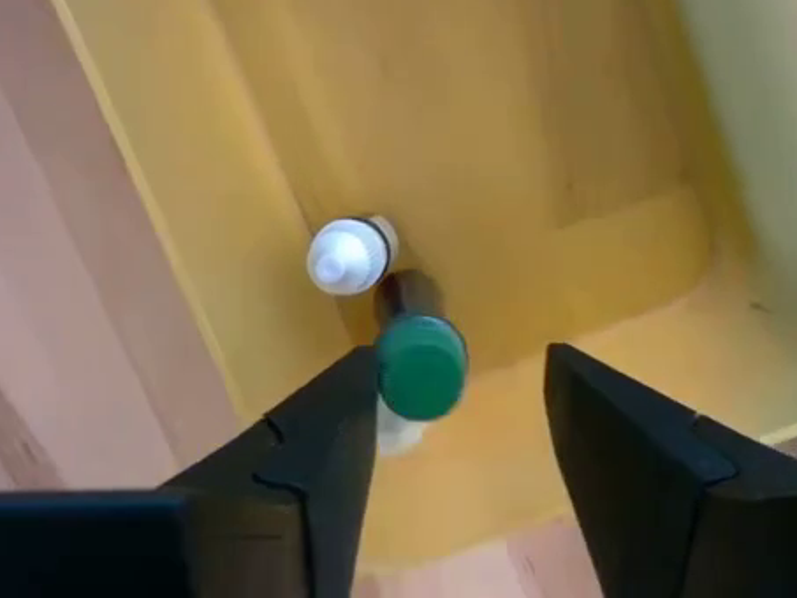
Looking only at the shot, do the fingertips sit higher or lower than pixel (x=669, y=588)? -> Higher
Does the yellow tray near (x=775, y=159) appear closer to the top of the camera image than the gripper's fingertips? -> Yes
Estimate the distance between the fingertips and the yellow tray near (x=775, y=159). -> 87 millimeters
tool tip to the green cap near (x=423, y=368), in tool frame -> Left by 10 millimeters, up by 3 millimeters and back by 1 millimeter
